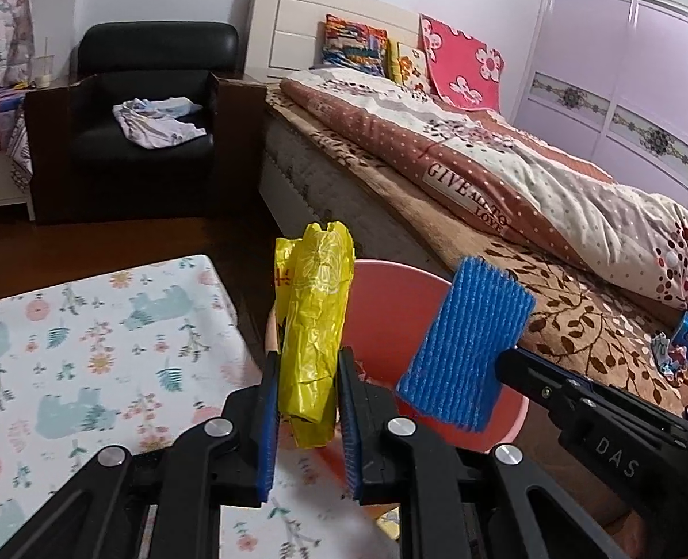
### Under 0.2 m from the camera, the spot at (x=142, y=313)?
no

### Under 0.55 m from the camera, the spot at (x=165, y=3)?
no

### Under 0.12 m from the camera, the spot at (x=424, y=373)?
no

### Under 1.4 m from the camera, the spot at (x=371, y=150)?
yes

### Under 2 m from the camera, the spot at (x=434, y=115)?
yes

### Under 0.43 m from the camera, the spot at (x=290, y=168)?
no

